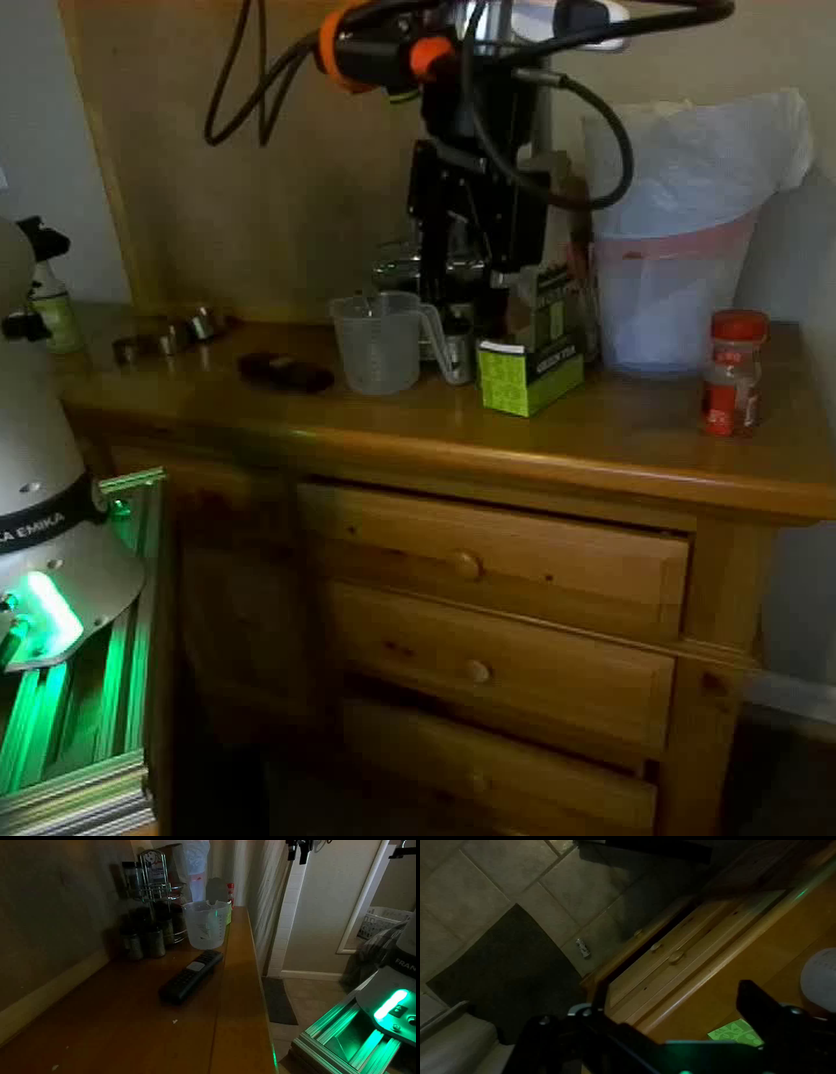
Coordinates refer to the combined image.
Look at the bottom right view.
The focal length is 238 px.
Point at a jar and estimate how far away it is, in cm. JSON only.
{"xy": [821, 980], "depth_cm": 39.2}
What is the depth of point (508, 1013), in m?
1.262
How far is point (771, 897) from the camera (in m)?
0.489
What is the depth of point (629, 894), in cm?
121.6
